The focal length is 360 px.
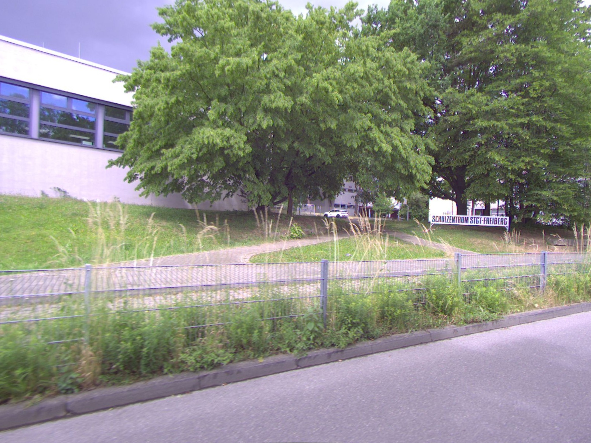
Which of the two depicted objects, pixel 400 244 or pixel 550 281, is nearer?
pixel 550 281

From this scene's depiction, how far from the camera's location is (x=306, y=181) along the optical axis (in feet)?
77.7

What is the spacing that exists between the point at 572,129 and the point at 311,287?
19469 mm

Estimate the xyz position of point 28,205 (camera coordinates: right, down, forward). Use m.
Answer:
(-9.15, -0.51, 12.63)

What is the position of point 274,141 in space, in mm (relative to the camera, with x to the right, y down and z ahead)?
(-846, -3065, 14490)

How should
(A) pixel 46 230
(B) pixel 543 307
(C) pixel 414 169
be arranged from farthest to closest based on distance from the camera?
(C) pixel 414 169
(A) pixel 46 230
(B) pixel 543 307

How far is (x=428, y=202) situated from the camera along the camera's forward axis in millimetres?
67304

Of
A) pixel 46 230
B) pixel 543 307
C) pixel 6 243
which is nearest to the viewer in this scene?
pixel 543 307

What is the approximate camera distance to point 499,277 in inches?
264

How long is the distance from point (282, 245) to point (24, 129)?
15.7 meters

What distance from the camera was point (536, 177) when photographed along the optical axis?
1912cm

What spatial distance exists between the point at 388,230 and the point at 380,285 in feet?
48.8

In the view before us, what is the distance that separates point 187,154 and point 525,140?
16.6m

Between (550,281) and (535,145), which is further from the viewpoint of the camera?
(535,145)

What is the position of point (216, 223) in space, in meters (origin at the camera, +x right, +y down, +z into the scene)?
(-3.35, 0.08, 15.45)

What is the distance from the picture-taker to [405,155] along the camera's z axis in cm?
1559

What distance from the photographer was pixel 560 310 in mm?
6295

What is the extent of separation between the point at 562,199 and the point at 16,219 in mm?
23010

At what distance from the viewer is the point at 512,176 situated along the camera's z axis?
17738 mm

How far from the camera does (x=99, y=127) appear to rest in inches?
838

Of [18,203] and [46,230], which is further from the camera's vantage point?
[18,203]

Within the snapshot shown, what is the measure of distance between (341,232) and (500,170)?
36.0 feet

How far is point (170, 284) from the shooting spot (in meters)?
7.07
